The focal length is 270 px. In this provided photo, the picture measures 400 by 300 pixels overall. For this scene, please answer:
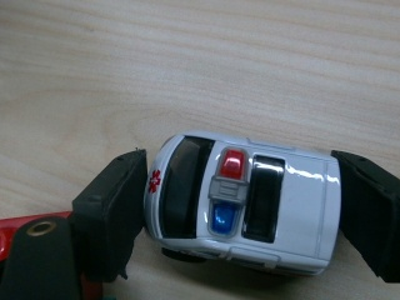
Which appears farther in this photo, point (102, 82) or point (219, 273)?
point (102, 82)

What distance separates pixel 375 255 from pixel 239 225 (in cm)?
3.6

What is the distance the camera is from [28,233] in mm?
62

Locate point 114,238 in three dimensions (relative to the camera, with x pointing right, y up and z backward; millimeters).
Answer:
(-21, -21, -67)

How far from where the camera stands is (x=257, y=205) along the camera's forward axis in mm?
67

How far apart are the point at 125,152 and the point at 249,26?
0.080 m

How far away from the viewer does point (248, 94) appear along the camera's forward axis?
0.117m

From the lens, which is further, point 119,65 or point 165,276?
point 119,65

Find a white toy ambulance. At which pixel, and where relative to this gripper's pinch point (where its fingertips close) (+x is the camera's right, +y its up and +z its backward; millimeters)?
(274, 206), offset (4, -8, 45)

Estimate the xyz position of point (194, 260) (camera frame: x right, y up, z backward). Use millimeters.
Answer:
(-2, -39, -95)

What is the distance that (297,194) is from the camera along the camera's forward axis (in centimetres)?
6.6

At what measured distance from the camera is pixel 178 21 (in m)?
0.129

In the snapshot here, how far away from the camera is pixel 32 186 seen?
0.116 m

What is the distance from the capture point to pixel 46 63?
0.426 feet

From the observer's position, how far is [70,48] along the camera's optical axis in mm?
131

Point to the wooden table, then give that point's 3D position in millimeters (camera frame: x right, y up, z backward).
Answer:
(325, 75), at (55, 33, -116)

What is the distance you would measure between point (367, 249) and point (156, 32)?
12.0 centimetres

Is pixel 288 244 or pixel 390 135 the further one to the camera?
pixel 390 135

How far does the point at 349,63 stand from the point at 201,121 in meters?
0.070
